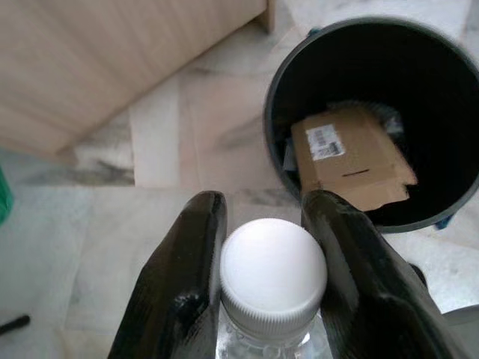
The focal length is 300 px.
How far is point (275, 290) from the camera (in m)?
0.070
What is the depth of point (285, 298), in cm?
6.9
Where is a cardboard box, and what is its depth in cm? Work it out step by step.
Position in the image: (351, 153)
Opposite edges: (299, 170), (400, 151)
Apparent size = √((400 − 299)² + (170 − 151)²) = 103 px
Real size ≈ 15.8 cm
Depth = focal length × real size ÷ apparent size = 300 × 15.8 ÷ 103 = 46.0 cm
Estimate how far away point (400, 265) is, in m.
0.060
